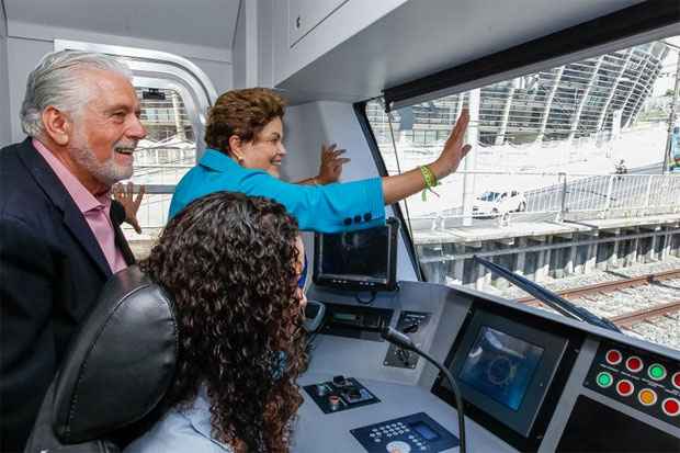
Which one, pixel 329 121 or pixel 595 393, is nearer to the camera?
pixel 595 393

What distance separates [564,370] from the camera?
1195 millimetres

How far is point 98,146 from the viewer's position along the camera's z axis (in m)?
1.15

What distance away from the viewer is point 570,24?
1.14 m

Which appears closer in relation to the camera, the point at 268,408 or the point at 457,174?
the point at 268,408

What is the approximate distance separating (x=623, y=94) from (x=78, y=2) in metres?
2.13

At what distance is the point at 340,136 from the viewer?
2221 mm

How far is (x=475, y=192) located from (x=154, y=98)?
1.58 meters

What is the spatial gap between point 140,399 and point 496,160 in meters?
1.55

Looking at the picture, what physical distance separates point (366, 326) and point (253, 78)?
122cm

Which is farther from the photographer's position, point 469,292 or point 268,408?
point 469,292

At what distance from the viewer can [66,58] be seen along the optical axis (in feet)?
3.71

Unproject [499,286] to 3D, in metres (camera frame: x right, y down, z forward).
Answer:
(0.63, 0.24, 1.73)

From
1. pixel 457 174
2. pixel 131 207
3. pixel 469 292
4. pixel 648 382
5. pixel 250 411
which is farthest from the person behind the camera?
pixel 131 207

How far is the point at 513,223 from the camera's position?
1.74m

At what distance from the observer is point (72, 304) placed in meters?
0.98

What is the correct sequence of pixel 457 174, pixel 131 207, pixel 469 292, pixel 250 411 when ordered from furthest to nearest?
pixel 131 207 → pixel 457 174 → pixel 469 292 → pixel 250 411

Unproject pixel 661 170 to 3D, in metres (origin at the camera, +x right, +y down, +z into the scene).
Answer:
(0.86, -0.15, 1.17)

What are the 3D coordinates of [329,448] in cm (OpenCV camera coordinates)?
(-3, 61, 121)

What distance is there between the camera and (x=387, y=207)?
2297mm

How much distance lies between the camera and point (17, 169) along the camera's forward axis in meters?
1.00

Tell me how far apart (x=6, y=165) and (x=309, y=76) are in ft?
3.30

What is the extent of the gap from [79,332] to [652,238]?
4.52 feet
